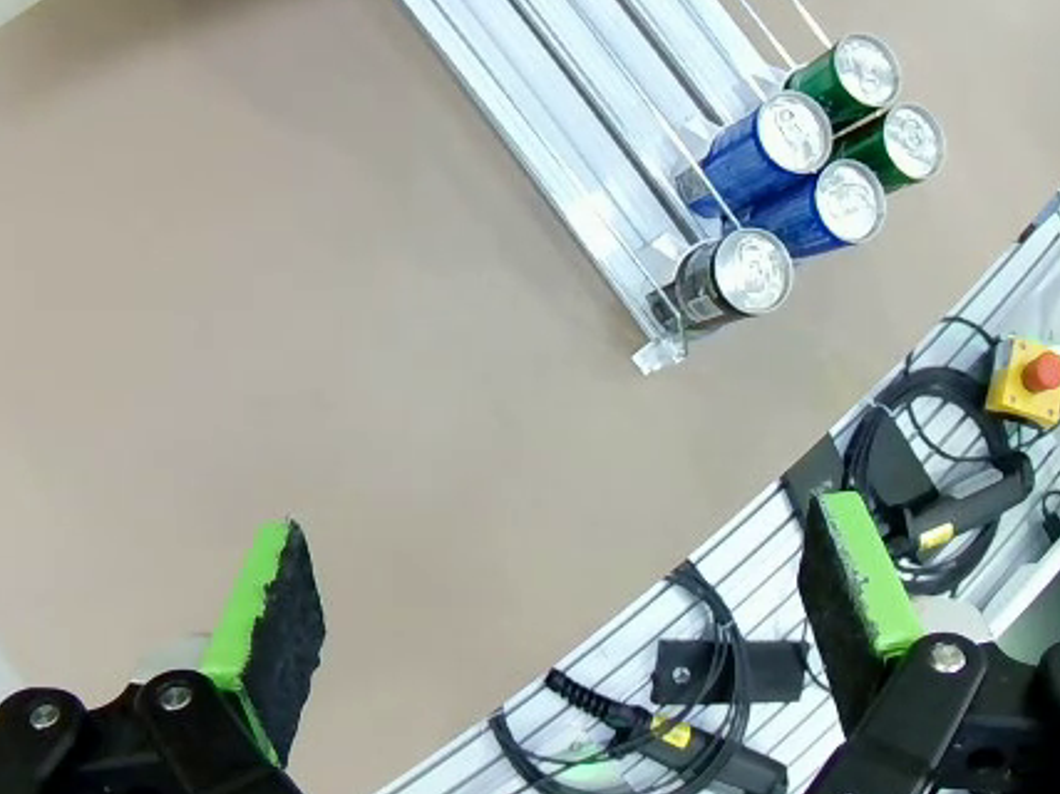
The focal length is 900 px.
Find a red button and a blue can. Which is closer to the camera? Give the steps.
Red button: pixel (1046, 370), depth ≈ 75.7 cm
Blue can: pixel (825, 214), depth ≈ 51.3 cm
Comparison: 51.3 < 75.7
Closer: blue can
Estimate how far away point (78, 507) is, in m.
0.540
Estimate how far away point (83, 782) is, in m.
0.090
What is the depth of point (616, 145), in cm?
64.0
